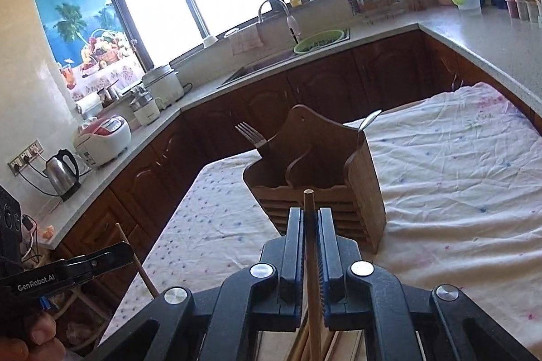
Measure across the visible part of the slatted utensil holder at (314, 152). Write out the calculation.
Actual size ≈ 17.8 cm
Edges: (261, 156), (384, 210)
Size in the image = √((384 - 261)² + (210 - 156)²) = 134 px
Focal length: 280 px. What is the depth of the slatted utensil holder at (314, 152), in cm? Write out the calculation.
Depth = focal length × actual size / size in the image = 280 × 17.8 / 134 = 37.2 cm
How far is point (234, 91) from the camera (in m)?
1.483
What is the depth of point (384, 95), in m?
1.377
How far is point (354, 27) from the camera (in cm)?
155.1
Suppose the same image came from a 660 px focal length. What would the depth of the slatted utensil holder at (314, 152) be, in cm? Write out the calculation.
Depth = focal length × actual size / size in the image = 660 × 17.8 / 134 = 87.7 cm
